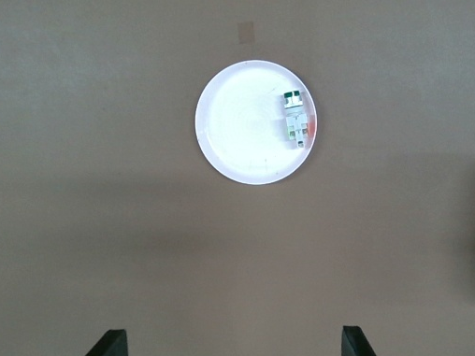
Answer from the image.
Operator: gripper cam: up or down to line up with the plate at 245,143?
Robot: up
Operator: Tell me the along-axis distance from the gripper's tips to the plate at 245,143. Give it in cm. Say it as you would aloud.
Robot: forty-two centimetres
